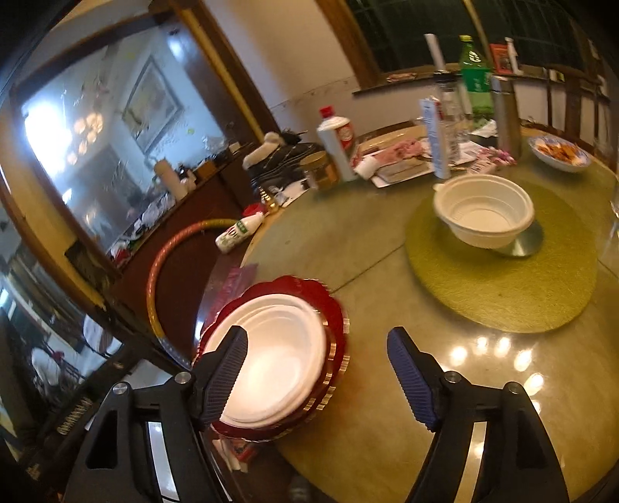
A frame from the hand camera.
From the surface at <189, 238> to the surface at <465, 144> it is 1.258 meters.
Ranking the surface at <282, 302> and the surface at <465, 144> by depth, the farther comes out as the surface at <465, 144>.
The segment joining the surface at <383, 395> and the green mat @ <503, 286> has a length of 0.193 meters.
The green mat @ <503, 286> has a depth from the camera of 0.223 meters.
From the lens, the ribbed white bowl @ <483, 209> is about 0.303 meters away.
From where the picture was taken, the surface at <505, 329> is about 0.192 meters away.
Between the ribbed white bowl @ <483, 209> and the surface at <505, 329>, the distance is 0.203 meters.
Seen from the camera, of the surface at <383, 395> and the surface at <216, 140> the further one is the surface at <216, 140>.
